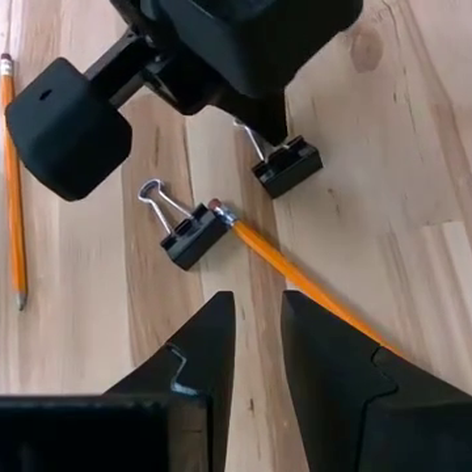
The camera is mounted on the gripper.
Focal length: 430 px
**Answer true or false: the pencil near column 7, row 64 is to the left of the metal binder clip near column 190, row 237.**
True.

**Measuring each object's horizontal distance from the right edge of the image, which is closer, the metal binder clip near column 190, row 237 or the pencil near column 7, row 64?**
The metal binder clip.

